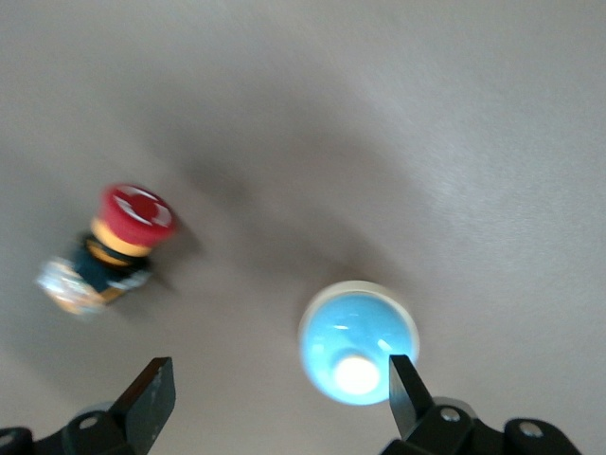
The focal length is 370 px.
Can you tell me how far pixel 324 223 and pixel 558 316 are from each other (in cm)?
13.3

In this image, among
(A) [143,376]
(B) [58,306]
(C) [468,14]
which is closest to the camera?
(A) [143,376]

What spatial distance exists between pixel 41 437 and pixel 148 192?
21.1 centimetres

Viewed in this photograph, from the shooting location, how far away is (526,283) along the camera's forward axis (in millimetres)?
191

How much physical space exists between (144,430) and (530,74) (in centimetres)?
21.9

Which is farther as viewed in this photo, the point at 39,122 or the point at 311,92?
the point at 39,122

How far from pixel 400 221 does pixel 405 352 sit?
2.61 inches

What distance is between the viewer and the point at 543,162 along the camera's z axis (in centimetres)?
17.8

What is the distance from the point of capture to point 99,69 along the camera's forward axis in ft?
0.666

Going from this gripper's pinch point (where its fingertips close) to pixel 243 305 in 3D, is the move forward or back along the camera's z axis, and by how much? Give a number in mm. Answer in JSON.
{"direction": "forward", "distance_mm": 56}

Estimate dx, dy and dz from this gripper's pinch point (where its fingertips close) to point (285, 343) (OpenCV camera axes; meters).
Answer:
(-0.001, 0.009, 0.057)

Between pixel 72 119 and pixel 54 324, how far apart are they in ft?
0.448

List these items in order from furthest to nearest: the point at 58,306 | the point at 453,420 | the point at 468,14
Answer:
the point at 58,306, the point at 468,14, the point at 453,420

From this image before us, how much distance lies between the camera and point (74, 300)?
0.205m

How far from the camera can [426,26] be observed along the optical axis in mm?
174

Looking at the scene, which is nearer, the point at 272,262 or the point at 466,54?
the point at 466,54

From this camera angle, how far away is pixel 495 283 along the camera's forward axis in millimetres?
194

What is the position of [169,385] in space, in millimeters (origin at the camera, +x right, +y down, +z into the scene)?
(-54, 63, 146)

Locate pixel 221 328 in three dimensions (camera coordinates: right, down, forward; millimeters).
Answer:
(-52, 61, 225)

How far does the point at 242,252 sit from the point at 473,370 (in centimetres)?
14.7

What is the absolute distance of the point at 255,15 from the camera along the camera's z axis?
185mm

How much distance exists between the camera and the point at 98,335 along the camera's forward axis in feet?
0.792

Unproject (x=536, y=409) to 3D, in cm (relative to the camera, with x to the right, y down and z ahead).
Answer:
(13.0, 10.2, 20.4)

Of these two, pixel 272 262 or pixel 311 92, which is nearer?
pixel 311 92

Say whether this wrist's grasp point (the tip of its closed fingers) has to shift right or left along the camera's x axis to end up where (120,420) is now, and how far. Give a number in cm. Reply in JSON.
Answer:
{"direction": "left", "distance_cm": 4.6}

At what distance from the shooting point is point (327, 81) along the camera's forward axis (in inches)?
7.32

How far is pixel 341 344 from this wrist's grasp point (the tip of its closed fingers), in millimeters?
31
